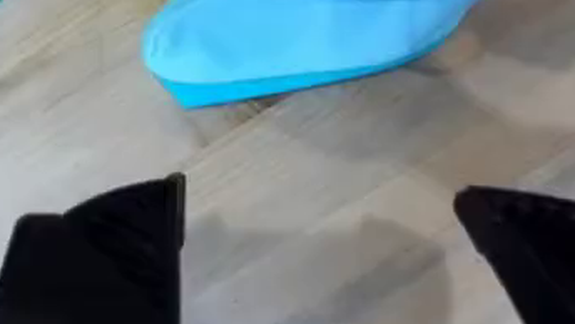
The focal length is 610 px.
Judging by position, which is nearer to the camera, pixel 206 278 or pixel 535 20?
pixel 206 278

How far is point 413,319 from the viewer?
44.4 cm

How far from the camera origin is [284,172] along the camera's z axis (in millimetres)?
456

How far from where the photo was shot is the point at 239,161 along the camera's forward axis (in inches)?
17.94

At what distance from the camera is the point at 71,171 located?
447 millimetres

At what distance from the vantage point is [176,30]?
0.392 metres

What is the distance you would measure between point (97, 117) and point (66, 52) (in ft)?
0.201

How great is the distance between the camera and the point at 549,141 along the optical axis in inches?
18.54

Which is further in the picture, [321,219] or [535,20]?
[535,20]

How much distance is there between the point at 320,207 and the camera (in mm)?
453

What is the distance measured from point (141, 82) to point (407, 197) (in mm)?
215

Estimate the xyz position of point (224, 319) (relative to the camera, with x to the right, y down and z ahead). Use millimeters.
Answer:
(-45, 112, 435)

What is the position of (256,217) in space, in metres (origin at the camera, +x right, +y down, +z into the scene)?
(-0.023, 0.041, 0.449)

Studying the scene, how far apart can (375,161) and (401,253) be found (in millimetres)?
68

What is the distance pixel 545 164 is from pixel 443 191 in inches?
2.88

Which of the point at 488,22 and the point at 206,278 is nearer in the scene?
the point at 206,278

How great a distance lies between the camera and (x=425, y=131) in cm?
46.7

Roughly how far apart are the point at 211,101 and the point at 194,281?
0.434 feet

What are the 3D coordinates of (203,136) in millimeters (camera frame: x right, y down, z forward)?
(-64, -20, 457)

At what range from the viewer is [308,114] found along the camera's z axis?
465 millimetres

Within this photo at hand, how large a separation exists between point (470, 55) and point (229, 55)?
185mm
